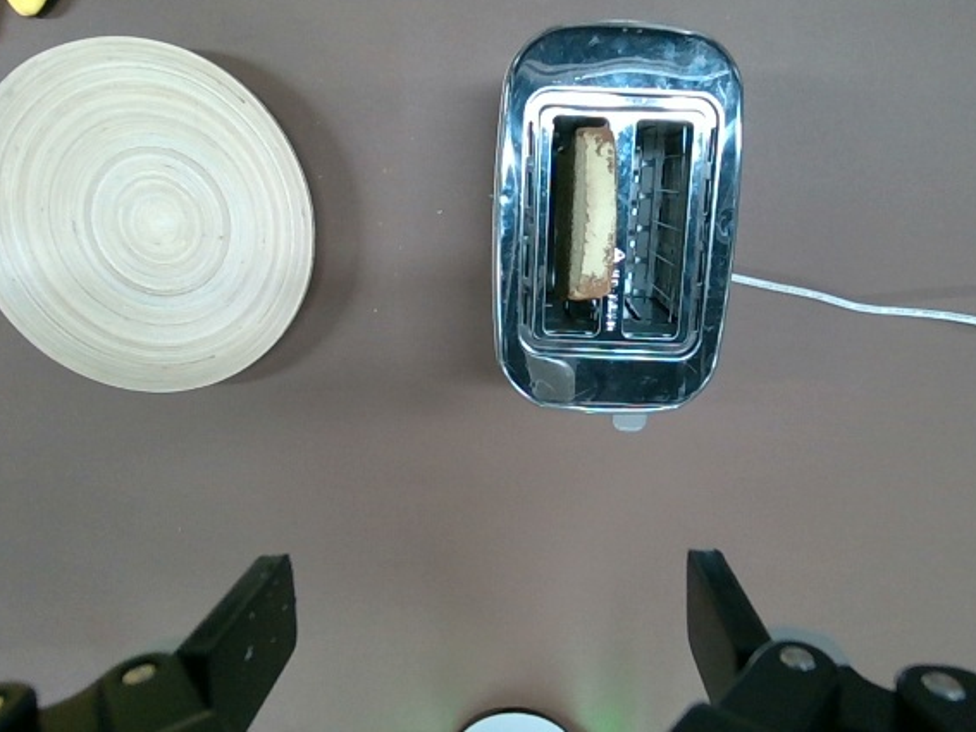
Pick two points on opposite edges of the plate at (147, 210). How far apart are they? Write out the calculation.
Real span ≈ 30.1 cm
Edges: (147, 40), (147, 390)
Span in the image = 390 − 40 = 350 px
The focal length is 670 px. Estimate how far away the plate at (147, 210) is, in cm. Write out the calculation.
Distance = focal length × real span ÷ span in the image = 670 × 30.1 ÷ 350 = 57.6 cm
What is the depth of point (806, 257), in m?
0.604
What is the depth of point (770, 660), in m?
0.105
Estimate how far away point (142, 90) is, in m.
0.555
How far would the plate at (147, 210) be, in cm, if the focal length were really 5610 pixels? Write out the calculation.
Distance = focal length × real span ÷ span in the image = 5610 × 30.1 ÷ 350 = 482.5 cm
